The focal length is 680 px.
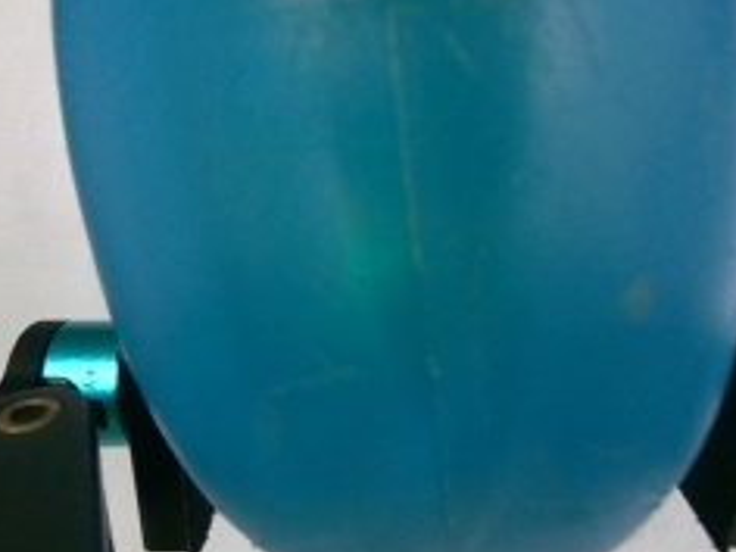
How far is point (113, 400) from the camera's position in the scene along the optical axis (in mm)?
79

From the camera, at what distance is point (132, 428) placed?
0.080 metres

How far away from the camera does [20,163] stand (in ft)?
0.753

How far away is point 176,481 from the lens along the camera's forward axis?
81 mm

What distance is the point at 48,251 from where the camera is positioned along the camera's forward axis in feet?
0.723

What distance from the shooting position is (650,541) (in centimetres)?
18.3

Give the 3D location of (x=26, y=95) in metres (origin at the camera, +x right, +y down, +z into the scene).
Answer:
(-0.122, -0.065, 0.237)

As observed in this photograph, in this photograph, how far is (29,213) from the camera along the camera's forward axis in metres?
0.225

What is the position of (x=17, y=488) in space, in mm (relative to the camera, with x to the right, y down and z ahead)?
(-30, 18, 58)

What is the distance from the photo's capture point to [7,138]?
23.3 cm

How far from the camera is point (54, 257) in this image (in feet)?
0.721
